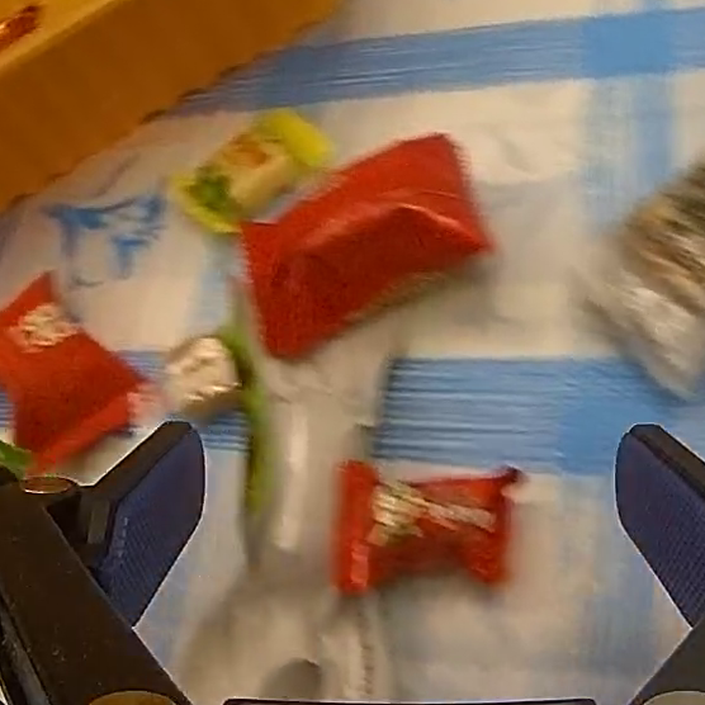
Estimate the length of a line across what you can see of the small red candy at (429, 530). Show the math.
Actual size ≈ 3.6 cm
Edges: (337, 526), (508, 535)
Size in pixels = √((508 - 337)² + (535 - 526)²) = 171 px
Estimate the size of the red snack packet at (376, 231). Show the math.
Actual size ≈ 6.1 cm
Edges: (252, 300), (467, 181)
Size in pixels = √((467 - 252)² + (300 - 181)²) = 246 px
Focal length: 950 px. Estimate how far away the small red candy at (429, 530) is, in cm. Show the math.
Depth = focal length × actual size / size in pixels = 950 × 3.6 / 171 = 20.0 cm
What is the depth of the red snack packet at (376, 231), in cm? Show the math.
Depth = focal length × actual size / size in pixels = 950 × 6.1 / 246 = 23.6 cm
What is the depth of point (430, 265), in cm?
23.1
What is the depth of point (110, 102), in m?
0.308
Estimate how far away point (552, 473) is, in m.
0.208
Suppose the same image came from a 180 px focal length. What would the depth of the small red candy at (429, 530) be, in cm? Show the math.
Depth = focal length × actual size / size in pixels = 180 × 3.6 / 171 = 3.8 cm
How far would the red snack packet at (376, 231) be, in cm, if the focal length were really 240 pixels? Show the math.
Depth = focal length × actual size / size in pixels = 240 × 6.1 / 246 = 6.0 cm
